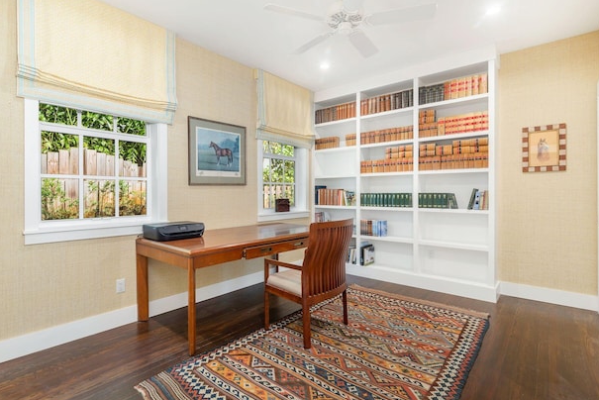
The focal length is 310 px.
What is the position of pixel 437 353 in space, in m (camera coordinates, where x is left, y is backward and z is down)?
(-0.94, -2.14, 1.05)

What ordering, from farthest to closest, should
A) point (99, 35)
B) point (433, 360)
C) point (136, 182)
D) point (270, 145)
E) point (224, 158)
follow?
point (270, 145), point (224, 158), point (136, 182), point (99, 35), point (433, 360)

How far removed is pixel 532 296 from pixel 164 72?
14.1ft

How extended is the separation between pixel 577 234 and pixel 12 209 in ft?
15.7

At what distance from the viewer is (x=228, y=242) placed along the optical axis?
2.46 metres

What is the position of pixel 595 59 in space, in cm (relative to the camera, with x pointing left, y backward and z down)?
(-280, -301, -133)

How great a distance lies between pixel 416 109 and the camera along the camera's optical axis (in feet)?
12.2

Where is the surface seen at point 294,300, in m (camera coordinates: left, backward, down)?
(0.04, -2.30, 0.74)

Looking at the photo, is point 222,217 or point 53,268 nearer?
point 53,268

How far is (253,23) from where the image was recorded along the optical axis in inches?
109

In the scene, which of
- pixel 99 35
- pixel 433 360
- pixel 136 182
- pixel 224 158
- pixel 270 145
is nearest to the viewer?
pixel 433 360

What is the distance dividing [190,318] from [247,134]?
226 centimetres

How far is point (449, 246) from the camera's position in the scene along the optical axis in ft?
11.6

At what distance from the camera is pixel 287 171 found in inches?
180

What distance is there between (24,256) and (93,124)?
3.80 feet

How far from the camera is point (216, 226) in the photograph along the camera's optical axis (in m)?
3.40

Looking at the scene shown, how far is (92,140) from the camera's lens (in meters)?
2.63

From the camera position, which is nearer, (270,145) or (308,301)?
(308,301)

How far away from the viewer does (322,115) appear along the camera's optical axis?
15.3 ft

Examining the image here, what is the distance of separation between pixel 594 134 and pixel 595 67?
63cm

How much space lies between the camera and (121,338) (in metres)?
2.39

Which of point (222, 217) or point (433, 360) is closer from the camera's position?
point (433, 360)

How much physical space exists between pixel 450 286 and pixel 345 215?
67.8 inches
